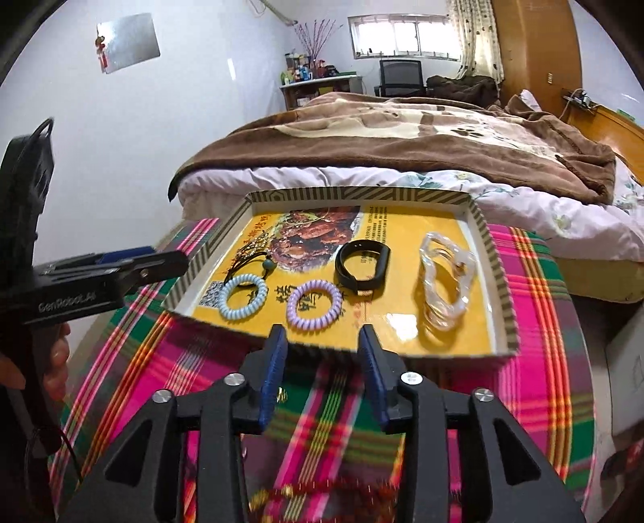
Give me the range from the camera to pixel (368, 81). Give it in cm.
About 207.8 centimeters.

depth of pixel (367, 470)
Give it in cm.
Around 12.0 centimeters.

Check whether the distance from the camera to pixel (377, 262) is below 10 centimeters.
Nope.

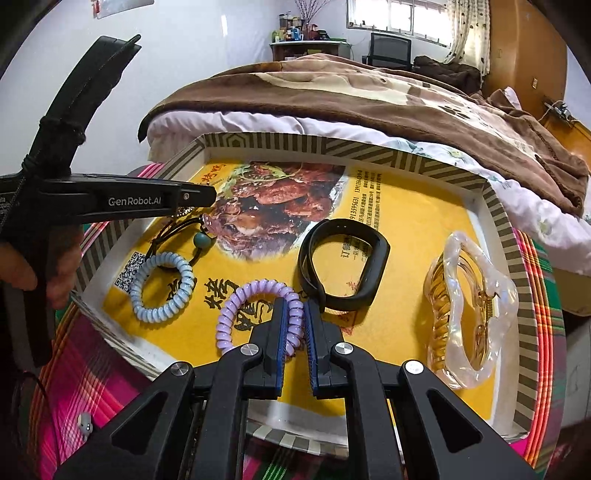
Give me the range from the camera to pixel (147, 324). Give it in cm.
About 12.7 centimeters.

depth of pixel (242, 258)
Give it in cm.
Around 15.6 centimeters.

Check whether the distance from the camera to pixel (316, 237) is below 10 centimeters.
Nope.

